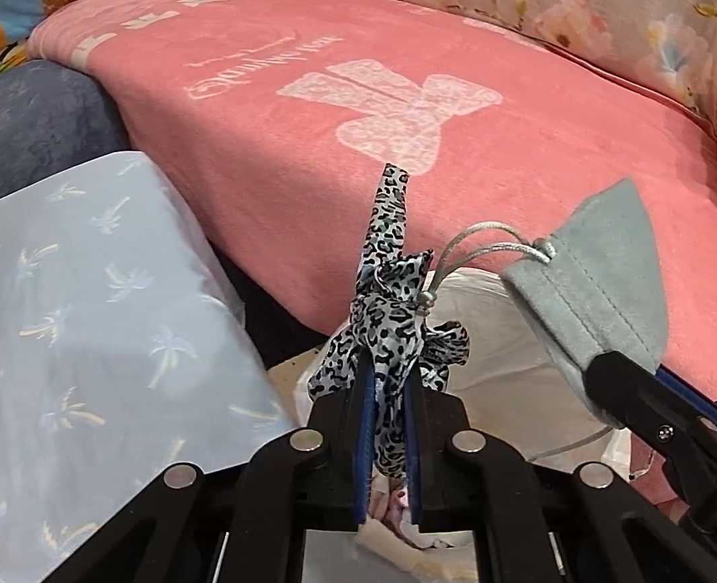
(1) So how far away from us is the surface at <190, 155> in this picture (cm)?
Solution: 47.6 centimetres
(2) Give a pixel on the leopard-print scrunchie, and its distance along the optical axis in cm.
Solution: <392, 313>, 12.5 centimetres
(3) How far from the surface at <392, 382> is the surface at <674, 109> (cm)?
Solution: 90.8 centimetres
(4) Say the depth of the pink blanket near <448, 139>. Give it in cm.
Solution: 41.9 centimetres
